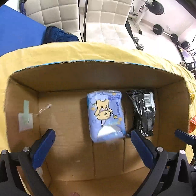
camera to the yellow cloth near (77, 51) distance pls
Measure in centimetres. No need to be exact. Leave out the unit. 22
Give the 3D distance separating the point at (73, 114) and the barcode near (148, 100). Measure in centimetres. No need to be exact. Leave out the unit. 18
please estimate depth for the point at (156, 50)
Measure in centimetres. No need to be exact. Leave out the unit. 133
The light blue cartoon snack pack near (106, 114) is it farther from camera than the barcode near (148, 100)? No
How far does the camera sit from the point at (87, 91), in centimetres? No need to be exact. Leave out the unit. 21
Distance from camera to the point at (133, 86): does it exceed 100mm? Yes
